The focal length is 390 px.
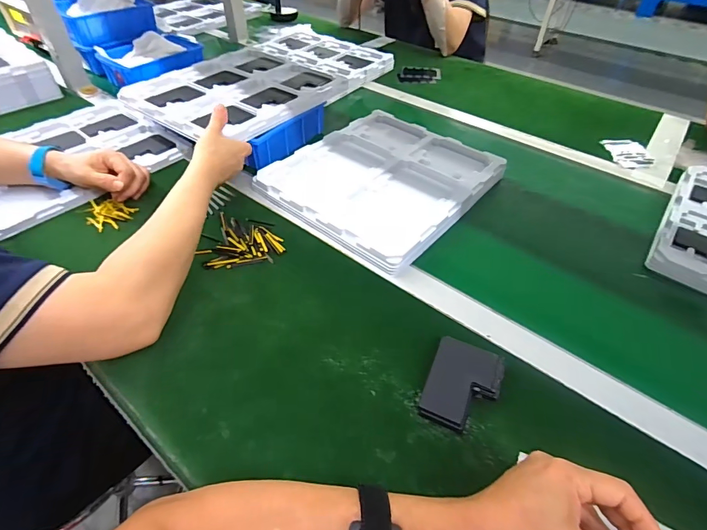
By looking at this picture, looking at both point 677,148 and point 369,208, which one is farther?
point 677,148

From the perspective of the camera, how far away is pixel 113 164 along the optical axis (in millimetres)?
553

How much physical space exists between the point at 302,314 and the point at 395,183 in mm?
270

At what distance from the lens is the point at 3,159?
0.59m

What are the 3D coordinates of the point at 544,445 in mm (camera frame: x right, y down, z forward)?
(181, 172, 372)

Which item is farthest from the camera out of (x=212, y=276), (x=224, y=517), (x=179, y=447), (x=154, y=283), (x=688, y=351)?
(x=688, y=351)

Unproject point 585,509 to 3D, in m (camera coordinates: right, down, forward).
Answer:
(0.176, 0.185, 0.297)

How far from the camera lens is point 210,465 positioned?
343 millimetres

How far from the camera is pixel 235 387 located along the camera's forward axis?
389 mm

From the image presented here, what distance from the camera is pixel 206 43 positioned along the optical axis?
107.5 centimetres

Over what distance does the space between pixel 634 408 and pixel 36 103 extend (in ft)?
3.68

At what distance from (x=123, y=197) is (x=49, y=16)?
1.533ft

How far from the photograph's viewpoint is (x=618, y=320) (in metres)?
0.59

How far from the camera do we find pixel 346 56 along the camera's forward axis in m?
0.96

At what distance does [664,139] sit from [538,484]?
0.84 m

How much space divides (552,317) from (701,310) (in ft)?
0.58

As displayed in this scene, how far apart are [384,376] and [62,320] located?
0.991 ft

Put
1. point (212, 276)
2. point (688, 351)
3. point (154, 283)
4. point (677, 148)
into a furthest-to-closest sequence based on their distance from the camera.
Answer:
point (677, 148) > point (688, 351) > point (212, 276) > point (154, 283)

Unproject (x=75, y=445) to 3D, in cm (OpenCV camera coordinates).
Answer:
(-37.4, 24.3, 52.6)

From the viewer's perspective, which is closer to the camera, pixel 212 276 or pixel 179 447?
pixel 179 447

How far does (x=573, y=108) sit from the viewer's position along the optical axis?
0.86 metres

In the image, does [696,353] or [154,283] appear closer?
[154,283]

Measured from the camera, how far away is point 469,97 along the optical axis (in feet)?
3.00
